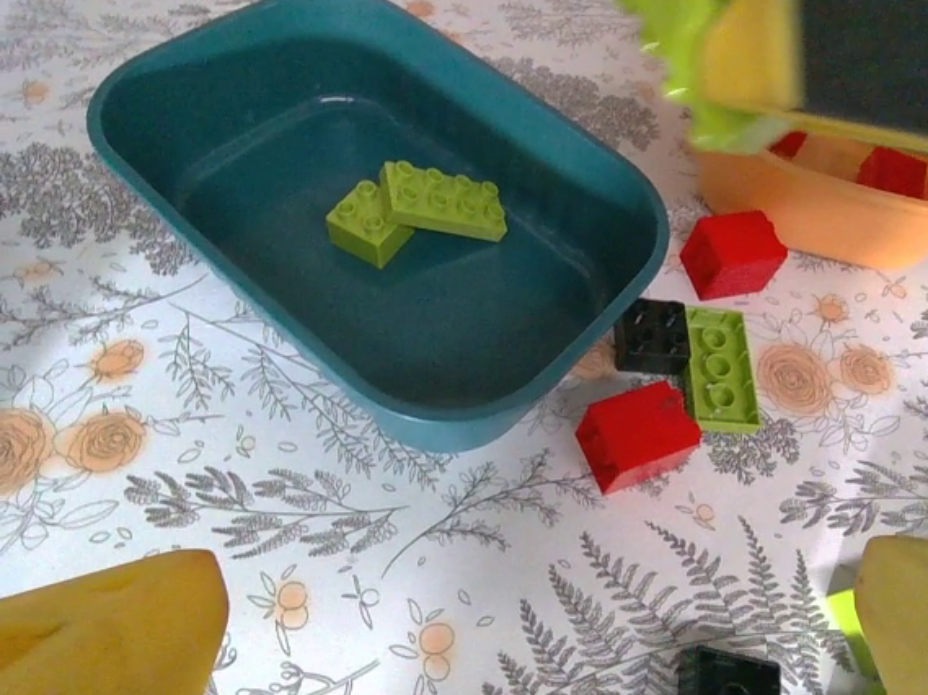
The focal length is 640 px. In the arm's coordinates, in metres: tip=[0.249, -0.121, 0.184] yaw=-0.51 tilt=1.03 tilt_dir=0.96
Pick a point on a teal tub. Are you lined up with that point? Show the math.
Teal tub: pixel (491, 318)
Where the gripper would land if lowered straight down: (468, 679)
Offset right in the picture ≈ 0.004 m
Offset up in the picture ≈ 0.158 m
Picture right, in the arm's axes = (cos(yaw), sin(yaw)) = (cos(-0.51), sin(-0.51)) = (0.873, -0.488)
Picture up, in the arm's axes = (-sin(yaw), cos(yaw)) = (0.488, 0.873)
Move = offset right · picture right + offset up · picture up = 0.004 · (0.873, -0.488) + 0.158 · (0.488, 0.873) = (0.081, 0.136) m
Target = tip + move = (0.249, -0.121) + (0.081, 0.136) = (0.330, 0.015) m
Length of the move = √(0.081² + 0.136²) = 0.158 m
Lined up (within 0.02 m)? 0.158 ≥ 0.02, so no
